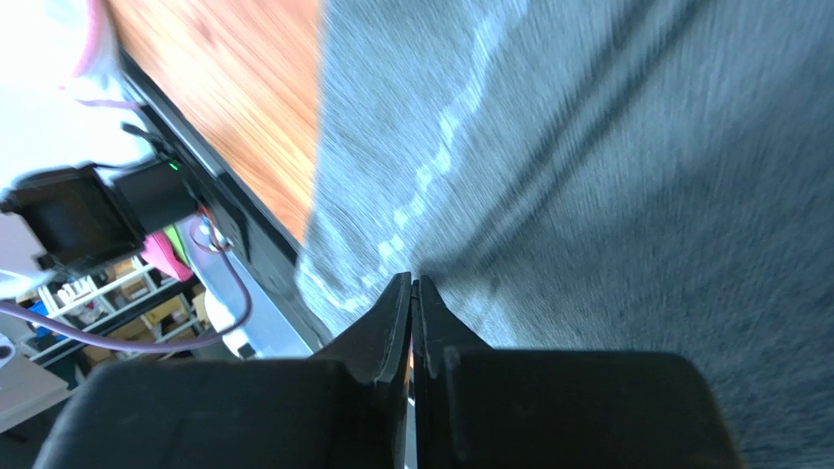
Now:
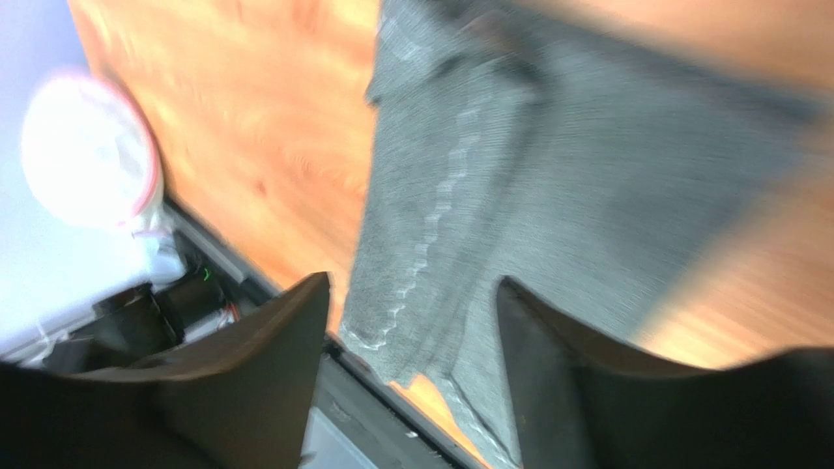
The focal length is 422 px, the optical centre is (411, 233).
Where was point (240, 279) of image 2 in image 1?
[213, 173]
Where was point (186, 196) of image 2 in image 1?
[137, 54]
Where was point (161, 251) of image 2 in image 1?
[125, 129]
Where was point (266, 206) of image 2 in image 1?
[214, 60]
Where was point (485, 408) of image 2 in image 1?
hidden
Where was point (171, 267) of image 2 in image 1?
[134, 149]
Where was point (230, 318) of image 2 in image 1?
[206, 219]
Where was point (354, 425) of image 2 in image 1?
hidden
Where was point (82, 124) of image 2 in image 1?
out of view
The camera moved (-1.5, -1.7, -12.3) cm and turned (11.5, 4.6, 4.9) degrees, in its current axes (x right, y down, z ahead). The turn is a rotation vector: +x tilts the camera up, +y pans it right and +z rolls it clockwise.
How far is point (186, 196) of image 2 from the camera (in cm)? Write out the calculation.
In image 1: (137, 54)
Lens distortion: small
Corrected for the turn = (137, 54) rotated by (-11.5, -4.6, -4.9) degrees = (93, 165)
Parallax in x = 93 - 186 = -93 px
Pixels from centre = 93 - 411 = -318 px
Depth = (focal length * move right - pixels from centre * move ahead) / parallax = (422 * (-1.5) - (-318) * (-12.3)) / (-93) = (-633 - 3911.4) / (-93) = -4544.4 / (-93) = 48.9 cm
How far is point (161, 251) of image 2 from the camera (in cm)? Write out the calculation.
In image 1: (125, 129)
Lens distortion: small
Corrected for the turn = (125, 129) rotated by (-11.5, -4.6, -4.9) degrees = (76, 239)
Parallax in x = 76 - 161 = -85 px
Pixels from centre = 76 - 411 = -335 px
Depth = (focal length * move right - pixels from centre * move ahead) / parallax = (422 * (-1.5) - (-335) * (-12.3)) / (-85) = (-633 - 4120.5) / (-85) = -4753.5 / (-85) = 55.9 cm
